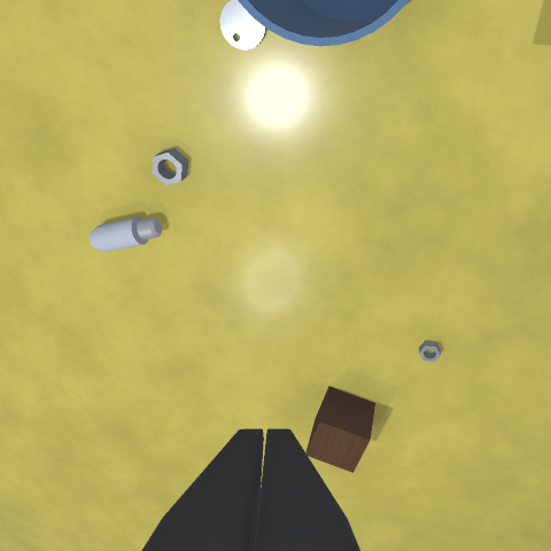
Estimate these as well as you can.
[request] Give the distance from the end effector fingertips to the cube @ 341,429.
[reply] About 27.1cm
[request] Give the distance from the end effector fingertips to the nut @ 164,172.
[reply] About 25.9cm
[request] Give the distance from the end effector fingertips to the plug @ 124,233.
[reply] About 27.0cm
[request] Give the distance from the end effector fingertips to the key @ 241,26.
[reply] About 24.3cm
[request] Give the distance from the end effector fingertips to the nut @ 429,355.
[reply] About 27.2cm
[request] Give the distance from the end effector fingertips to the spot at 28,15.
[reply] About 31.3cm
